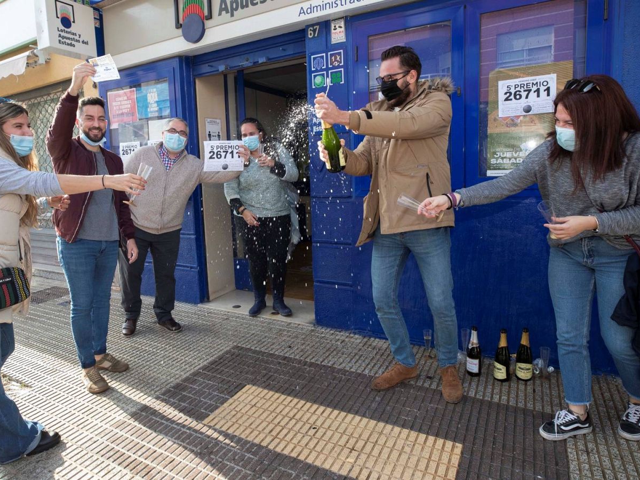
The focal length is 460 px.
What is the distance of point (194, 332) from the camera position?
175 inches

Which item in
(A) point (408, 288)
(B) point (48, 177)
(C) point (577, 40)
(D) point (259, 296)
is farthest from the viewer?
(D) point (259, 296)

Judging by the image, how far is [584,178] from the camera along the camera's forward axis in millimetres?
2407

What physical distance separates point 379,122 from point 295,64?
3.46 m

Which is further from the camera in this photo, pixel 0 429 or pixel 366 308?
pixel 366 308

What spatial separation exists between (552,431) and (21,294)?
296cm

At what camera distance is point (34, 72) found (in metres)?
6.50

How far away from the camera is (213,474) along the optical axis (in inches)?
94.1

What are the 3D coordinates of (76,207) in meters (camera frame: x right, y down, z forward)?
(-1.70, -0.23, 3.13)

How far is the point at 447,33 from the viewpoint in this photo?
11.7 ft

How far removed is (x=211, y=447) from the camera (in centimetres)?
262

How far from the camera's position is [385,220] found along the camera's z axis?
9.95ft

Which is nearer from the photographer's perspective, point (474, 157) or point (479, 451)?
point (479, 451)

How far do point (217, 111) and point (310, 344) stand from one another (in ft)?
9.88

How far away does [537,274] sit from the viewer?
345cm

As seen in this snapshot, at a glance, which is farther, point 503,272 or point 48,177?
point 503,272

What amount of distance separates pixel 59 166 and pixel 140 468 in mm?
2056

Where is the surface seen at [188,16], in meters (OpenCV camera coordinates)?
(-1.36, -2.30, 4.68)

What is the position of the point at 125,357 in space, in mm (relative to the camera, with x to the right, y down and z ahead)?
(-1685, 1015, 3902)

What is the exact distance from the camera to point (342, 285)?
4296 millimetres

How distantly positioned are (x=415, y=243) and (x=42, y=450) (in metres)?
2.56

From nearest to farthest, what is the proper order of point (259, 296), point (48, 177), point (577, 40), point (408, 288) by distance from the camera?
point (48, 177)
point (577, 40)
point (408, 288)
point (259, 296)

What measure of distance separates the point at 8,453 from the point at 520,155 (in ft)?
12.4
